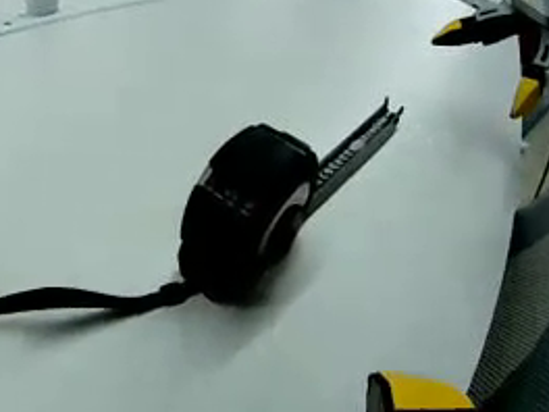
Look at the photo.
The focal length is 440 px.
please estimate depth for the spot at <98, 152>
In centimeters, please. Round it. 31
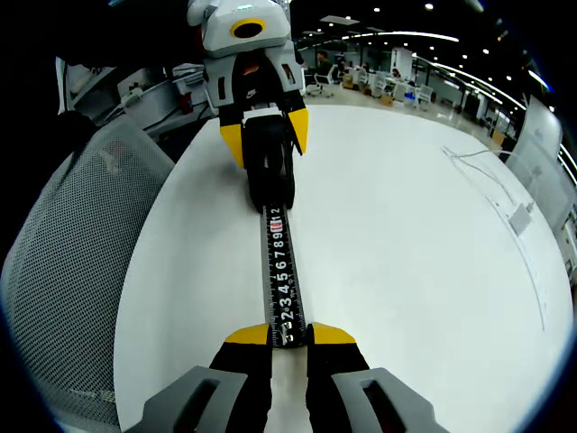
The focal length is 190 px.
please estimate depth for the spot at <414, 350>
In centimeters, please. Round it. 10
